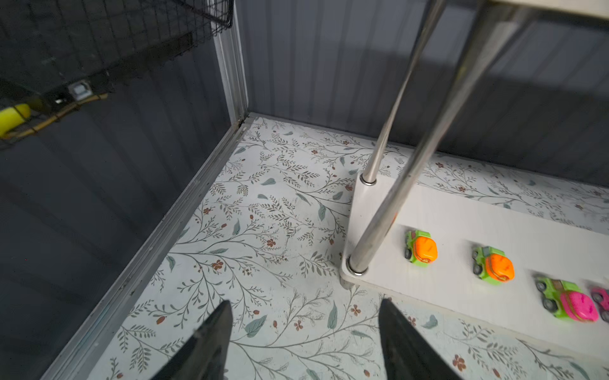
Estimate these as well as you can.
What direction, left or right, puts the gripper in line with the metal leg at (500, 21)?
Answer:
Right
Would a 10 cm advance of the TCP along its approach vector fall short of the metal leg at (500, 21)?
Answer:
No
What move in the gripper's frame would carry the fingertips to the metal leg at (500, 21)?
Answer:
Right 8.0 cm / up 10.6 cm / forward 4.3 cm
